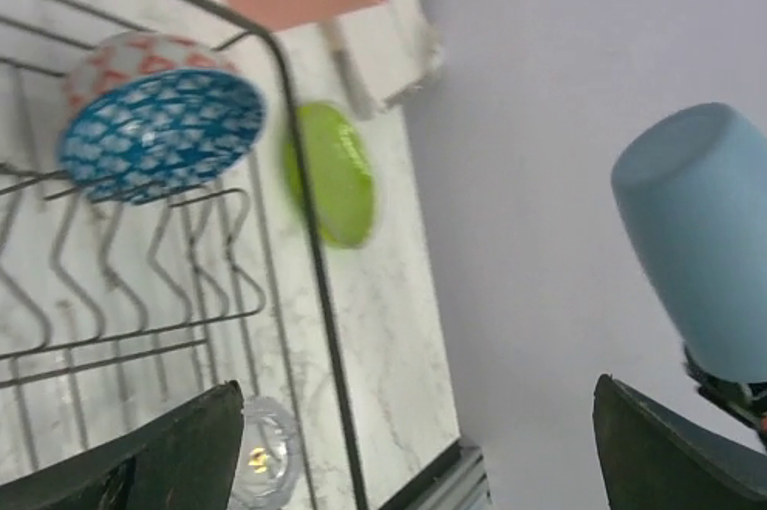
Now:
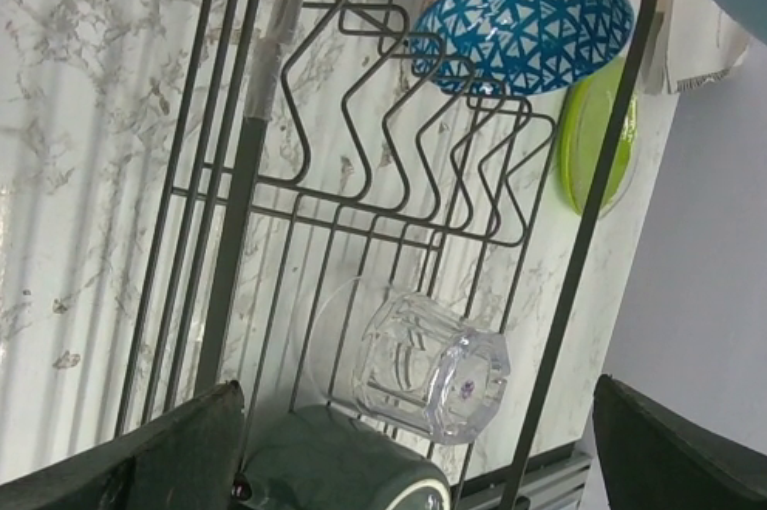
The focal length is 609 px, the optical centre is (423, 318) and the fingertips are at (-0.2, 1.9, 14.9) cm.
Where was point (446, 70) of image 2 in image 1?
[124, 185]
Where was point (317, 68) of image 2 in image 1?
out of view
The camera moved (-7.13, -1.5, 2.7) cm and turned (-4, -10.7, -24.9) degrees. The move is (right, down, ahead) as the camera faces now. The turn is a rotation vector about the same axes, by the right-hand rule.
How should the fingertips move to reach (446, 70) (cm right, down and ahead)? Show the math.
Same point in image 1: (124, 185)
Lens distortion: small
Without the rotation = (124, 185) rotated by (4, 10.7, 24.9) degrees = (334, 64)
Disparity in x = 334 - 446 = -112 px
Pixels from centre = 334 - 423 = -89 px
Depth = (focal length * move right - pixels from centre * move ahead) / disparity = (609 * (-7.13) - (-89) * 2.7) / (-112) = (-4342.17 - (-240.3)) / (-112) = -4101.87 / (-112) = 36.6 cm
Right of the camera: about 1.4 cm
Down from the camera: about -15.1 cm
Offset = (right, down, depth) - fingertips = (1.4, -15.1, 36.6) - (-0.2, 1.9, 14.9) = (1.6, -17.0, 21.7) cm
Between the fingers? no
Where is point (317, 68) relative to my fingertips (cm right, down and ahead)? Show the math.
Same point in image 1: out of view, so can't triangulate
Estimated depth: about 32.3 cm
Right of the camera = (x - centre x) * depth / focal length = (317 - 423) * 32.3 / 609 = -5.6 cm
Down from the camera = (y - centre y) * depth / focal length = (68 - 318) * 32.3 / 609 = -13.3 cm
Offset = (right, down, depth) - fingertips = (-5.6, -13.3, 32.3) - (-0.2, 1.9, 14.9) = (-5.4, -15.2, 17.4) cm
Between the fingers? no
